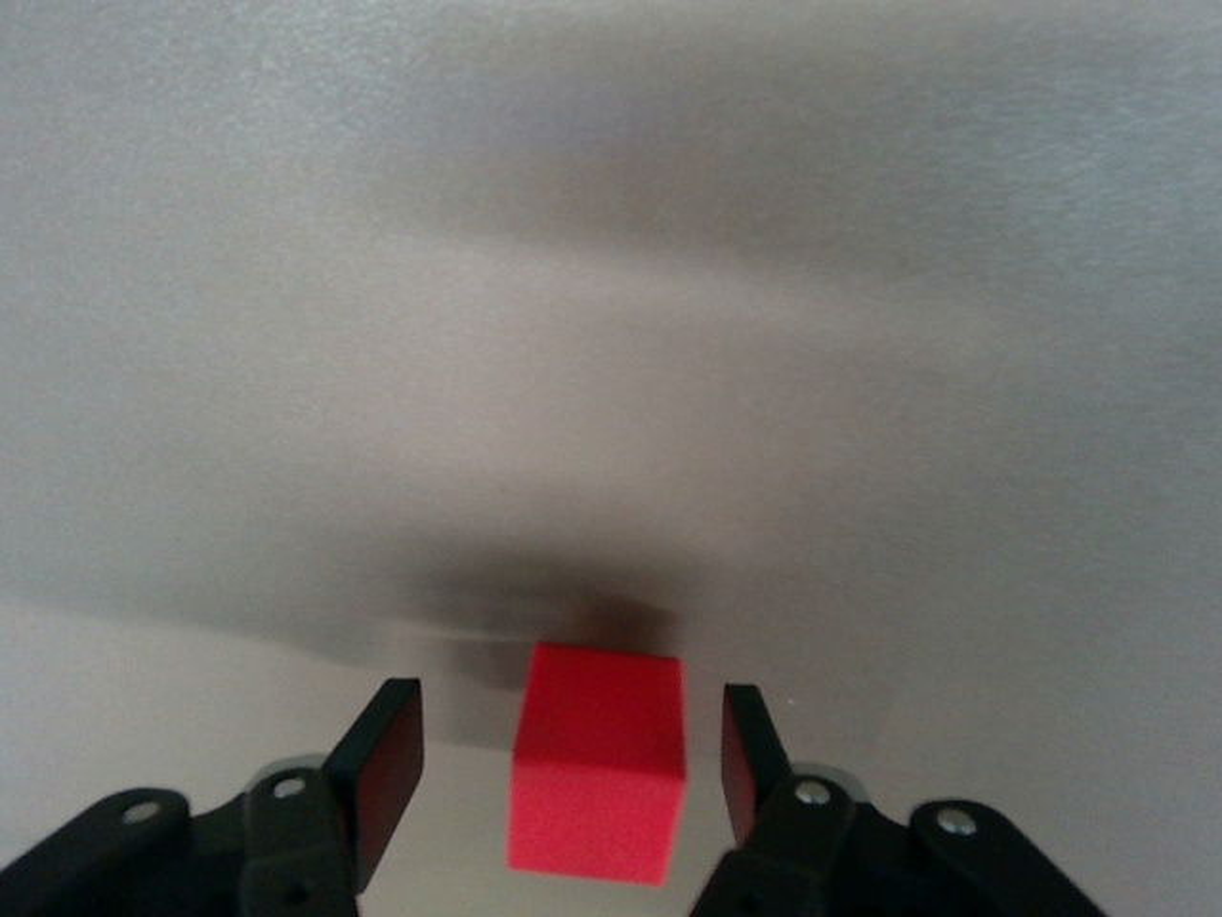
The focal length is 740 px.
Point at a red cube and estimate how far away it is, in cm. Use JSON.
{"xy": [600, 763], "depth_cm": 14.0}
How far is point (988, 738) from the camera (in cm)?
17.1
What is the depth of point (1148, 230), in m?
0.119
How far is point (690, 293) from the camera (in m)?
0.129
